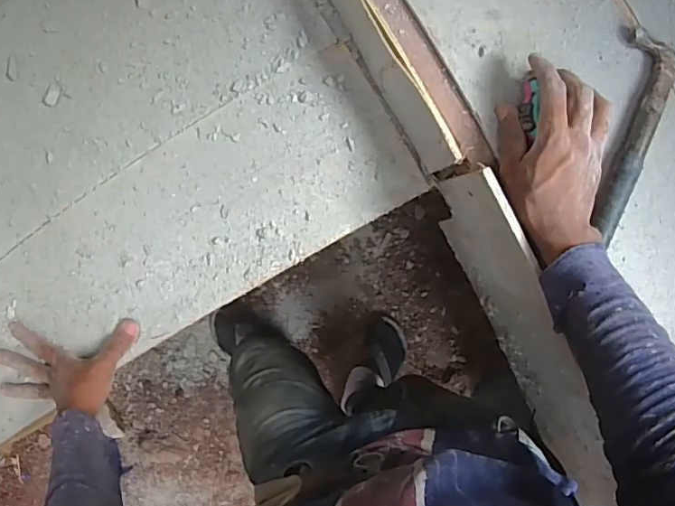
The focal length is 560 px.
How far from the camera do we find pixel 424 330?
54.39 inches

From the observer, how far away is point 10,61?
58.4 cm

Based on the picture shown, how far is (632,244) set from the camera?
509 mm

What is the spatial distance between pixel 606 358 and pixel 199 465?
125.3 cm

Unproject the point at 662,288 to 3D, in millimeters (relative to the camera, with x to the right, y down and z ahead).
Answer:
(342, 33, 511)

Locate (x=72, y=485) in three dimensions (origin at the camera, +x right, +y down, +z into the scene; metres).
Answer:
(-0.236, 0.204, 0.422)

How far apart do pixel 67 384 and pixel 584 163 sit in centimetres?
54.9

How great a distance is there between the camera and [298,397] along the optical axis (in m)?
0.73

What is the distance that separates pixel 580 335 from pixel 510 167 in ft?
0.52

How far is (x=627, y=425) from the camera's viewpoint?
1.190 feet

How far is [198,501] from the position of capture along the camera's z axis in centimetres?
138.1

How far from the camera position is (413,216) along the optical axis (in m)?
1.35

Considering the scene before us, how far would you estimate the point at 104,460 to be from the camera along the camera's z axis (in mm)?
488

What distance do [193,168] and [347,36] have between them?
0.23 metres

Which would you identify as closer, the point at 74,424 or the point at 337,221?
the point at 74,424

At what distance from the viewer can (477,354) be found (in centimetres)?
137.3

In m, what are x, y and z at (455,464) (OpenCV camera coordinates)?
(0.097, 0.172, 0.423)

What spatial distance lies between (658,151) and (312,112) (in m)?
0.38

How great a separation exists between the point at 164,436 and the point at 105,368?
3.029ft
